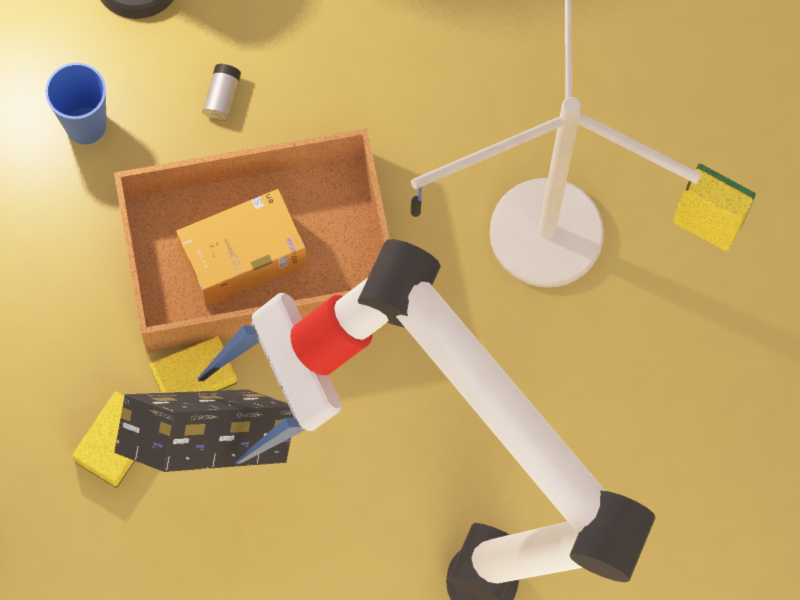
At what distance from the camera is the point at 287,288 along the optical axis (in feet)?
9.648

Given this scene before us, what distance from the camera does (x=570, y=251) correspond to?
116.02 inches

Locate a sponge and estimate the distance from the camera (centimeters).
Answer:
(190,366), 288.7 centimeters

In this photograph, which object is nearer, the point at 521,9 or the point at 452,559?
the point at 452,559

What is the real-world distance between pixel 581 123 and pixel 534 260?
372mm

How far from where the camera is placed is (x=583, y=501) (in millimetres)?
2380

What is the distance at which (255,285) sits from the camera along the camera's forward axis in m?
2.937

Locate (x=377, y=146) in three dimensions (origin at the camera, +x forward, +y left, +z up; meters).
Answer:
(3.000, 0.027, 0.185)

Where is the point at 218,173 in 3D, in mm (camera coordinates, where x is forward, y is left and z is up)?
(2954, 215, 150)

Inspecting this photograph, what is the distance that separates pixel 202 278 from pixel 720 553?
672 mm

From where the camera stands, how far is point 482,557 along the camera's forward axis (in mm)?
2672

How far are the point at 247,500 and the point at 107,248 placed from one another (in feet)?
1.149

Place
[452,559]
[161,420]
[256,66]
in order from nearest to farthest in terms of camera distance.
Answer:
[161,420], [452,559], [256,66]

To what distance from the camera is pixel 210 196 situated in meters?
2.975

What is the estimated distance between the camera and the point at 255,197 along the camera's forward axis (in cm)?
297.5

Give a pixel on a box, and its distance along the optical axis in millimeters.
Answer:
[242, 247], 2887 millimeters

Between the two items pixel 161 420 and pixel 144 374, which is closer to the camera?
pixel 161 420

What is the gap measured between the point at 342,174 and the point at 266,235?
0.148 m

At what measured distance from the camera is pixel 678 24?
10.016 feet
